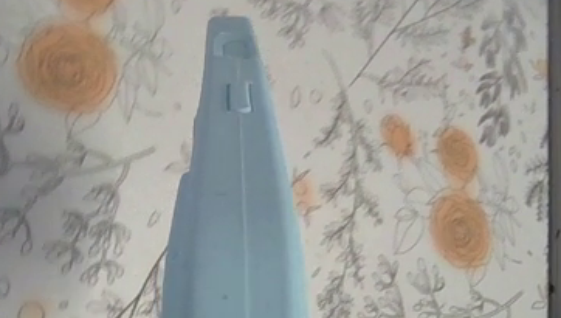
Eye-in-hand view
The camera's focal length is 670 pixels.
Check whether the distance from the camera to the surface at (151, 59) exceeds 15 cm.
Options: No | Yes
Yes
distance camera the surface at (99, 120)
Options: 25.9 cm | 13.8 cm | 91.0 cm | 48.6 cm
25.9 cm
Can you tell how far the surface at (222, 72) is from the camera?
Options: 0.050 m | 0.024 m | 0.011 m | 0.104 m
0.104 m
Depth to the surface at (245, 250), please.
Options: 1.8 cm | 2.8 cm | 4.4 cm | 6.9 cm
6.9 cm
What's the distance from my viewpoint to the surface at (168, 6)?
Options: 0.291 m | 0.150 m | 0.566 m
0.291 m
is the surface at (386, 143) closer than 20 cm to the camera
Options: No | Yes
No
